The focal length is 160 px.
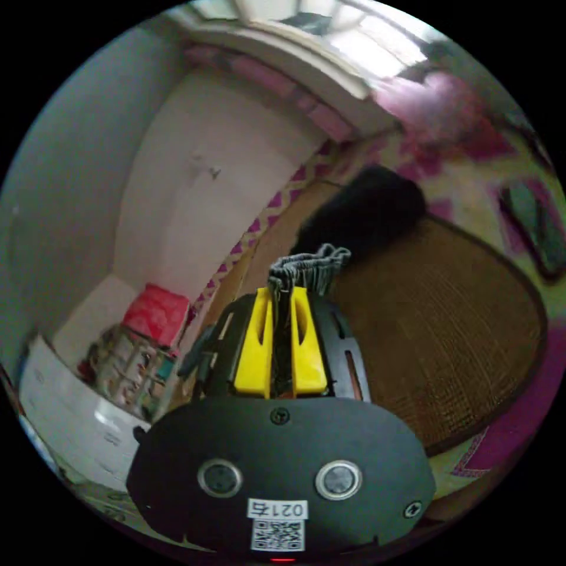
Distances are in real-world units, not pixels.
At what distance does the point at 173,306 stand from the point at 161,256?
3.080 feet

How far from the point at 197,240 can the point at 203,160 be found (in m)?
1.096

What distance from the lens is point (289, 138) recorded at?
4.582ft

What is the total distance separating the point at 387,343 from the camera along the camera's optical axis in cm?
22.6

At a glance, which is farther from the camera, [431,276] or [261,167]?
[261,167]

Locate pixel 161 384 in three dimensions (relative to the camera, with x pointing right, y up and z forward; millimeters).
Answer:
(-2009, -1590, 2026)

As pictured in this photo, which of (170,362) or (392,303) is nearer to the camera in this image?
(392,303)

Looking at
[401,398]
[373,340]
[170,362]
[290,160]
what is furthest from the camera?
[170,362]

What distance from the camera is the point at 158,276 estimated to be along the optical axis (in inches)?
99.44

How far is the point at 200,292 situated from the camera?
8.894 feet

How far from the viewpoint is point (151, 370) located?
6.886ft

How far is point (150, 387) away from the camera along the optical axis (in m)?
1.911

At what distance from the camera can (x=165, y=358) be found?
7.700ft

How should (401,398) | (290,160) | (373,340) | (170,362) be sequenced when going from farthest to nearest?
(170,362), (290,160), (373,340), (401,398)

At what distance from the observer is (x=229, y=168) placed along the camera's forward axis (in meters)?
1.579

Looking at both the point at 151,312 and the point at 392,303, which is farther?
the point at 151,312

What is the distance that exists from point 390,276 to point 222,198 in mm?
2092

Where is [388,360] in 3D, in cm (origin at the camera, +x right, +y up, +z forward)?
(16.1, -11.0, 20.9)

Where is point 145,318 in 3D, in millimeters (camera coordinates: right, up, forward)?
(-2368, -515, 2267)

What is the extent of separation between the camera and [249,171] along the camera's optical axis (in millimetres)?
1623

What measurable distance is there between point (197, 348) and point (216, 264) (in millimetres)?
1745

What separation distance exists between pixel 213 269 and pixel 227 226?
2.408 ft

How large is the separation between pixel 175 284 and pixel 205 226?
1341 millimetres
